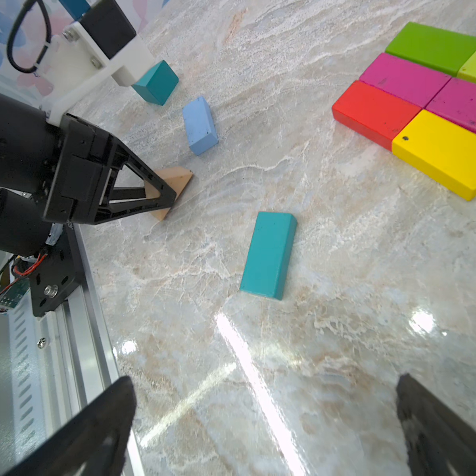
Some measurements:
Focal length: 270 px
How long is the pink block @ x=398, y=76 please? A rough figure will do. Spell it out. six centimetres
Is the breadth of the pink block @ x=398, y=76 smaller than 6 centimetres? yep
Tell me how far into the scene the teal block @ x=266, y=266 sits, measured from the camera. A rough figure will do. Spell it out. nineteen centimetres
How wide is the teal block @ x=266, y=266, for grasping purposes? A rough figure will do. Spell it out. three centimetres
